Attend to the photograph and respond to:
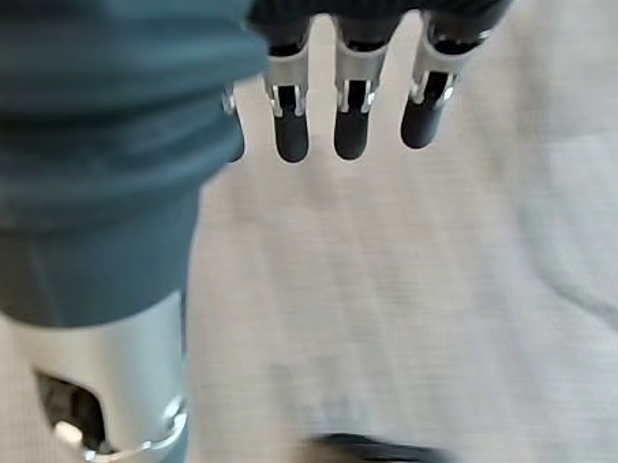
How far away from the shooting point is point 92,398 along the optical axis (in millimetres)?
59

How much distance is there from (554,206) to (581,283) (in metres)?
0.104

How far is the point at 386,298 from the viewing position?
23.10 inches

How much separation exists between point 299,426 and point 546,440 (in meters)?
0.292

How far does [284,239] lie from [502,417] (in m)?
0.350

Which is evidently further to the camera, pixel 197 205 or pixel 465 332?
pixel 465 332

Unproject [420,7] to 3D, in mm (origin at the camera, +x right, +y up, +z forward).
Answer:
(18, 36, 73)

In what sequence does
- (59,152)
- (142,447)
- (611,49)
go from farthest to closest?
(611,49) > (142,447) > (59,152)

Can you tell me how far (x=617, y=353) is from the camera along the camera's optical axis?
55.5 centimetres

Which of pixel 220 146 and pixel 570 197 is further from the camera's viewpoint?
pixel 570 197

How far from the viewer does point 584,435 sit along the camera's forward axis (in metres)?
0.533

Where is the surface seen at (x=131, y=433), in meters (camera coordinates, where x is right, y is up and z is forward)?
(-0.028, -0.032, 0.065)

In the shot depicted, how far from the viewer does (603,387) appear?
54.6 centimetres

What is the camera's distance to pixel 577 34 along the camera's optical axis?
679 mm

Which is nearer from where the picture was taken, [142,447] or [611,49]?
[142,447]

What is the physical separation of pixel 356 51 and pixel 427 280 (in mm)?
495

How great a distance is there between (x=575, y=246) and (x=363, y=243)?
266 millimetres

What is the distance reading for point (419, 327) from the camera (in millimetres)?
574

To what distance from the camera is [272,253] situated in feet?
2.011

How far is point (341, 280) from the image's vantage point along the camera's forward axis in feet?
1.958

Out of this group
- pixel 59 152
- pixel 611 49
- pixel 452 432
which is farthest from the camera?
pixel 611 49

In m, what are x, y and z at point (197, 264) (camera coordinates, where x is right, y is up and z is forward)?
(-0.164, -0.048, 0.614)

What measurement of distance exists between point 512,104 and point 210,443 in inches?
24.65
